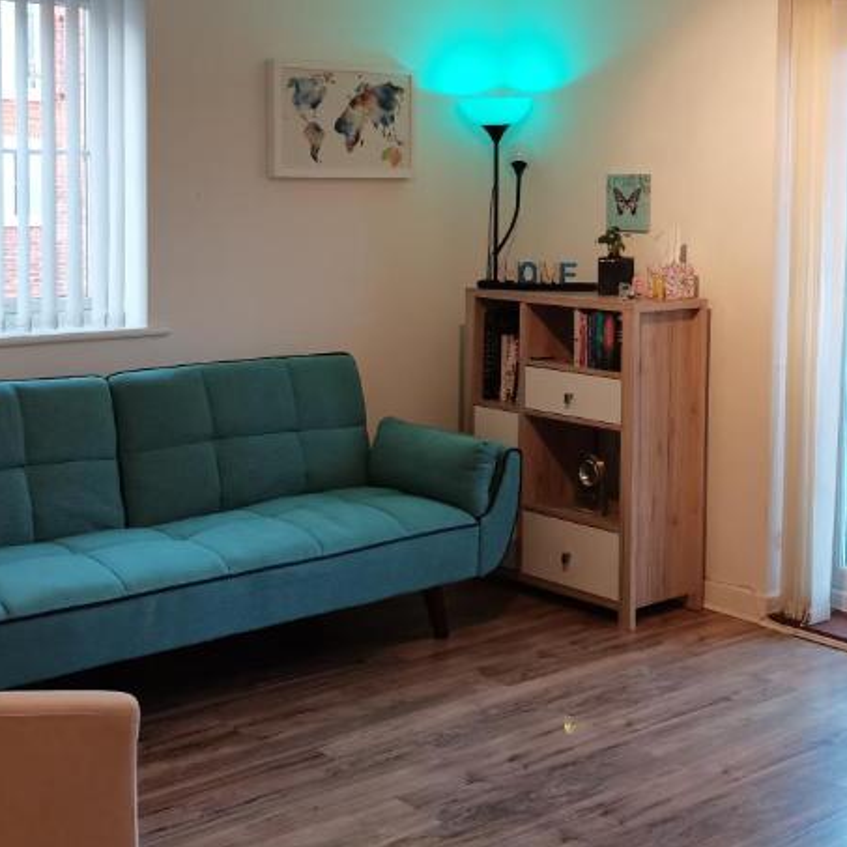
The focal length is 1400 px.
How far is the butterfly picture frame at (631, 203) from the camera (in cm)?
514.1
